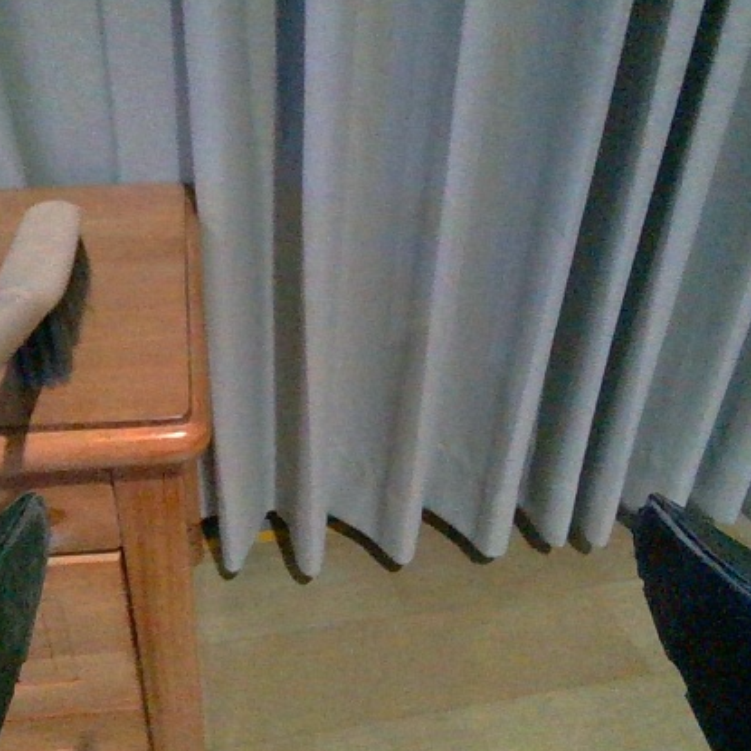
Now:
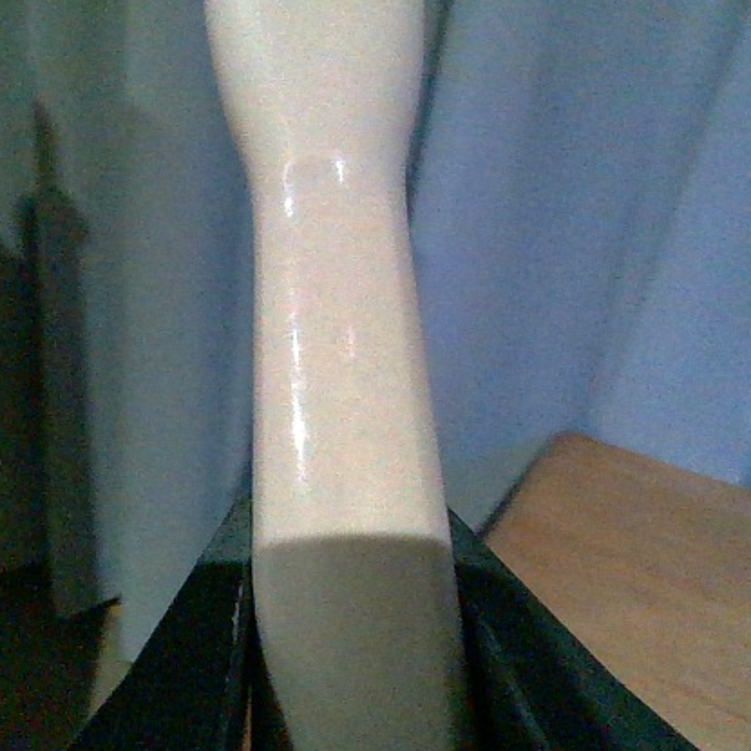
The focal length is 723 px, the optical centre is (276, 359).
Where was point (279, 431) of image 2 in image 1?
moved
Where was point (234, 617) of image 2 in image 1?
on the gripper
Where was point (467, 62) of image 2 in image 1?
out of view
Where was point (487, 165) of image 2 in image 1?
out of view
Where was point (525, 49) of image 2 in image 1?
out of view
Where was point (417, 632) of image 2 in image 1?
moved
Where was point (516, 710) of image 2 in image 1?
on the gripper
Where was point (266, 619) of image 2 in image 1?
moved
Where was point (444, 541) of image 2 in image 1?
on the gripper
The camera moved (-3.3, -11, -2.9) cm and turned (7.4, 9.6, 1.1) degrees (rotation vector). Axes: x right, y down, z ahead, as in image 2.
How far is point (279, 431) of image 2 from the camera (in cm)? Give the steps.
Match in image 1: it moved, so can't triangulate
Depth ≈ 8.5 cm
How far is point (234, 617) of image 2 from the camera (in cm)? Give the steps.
Match in image 1: it moves with the camera, so can't triangulate
Depth ≈ 7.3 cm
